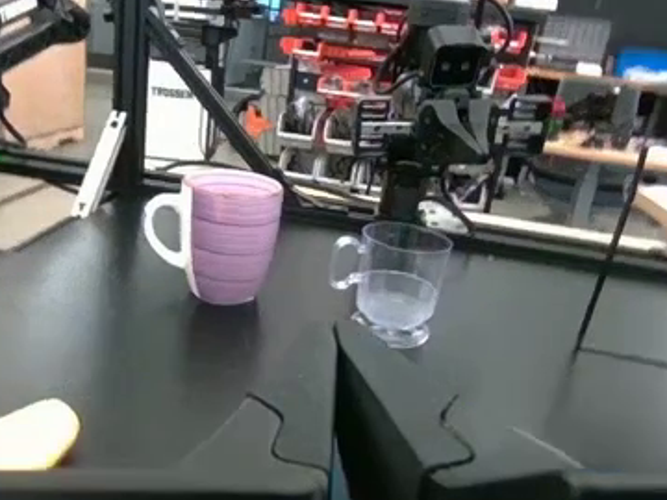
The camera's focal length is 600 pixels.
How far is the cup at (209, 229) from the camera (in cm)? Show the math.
Real span ≈ 11.2 cm
Endpoints: (198, 297), (219, 171)
Apparent span = √((219 - 198)² + (297 - 171)²) = 128 px
Distance = focal length · real span / apparent span = 600 · 11.2 / 128 = 52.5 cm
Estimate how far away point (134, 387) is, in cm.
39.6
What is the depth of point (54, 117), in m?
3.84
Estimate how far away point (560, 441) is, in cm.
39.3
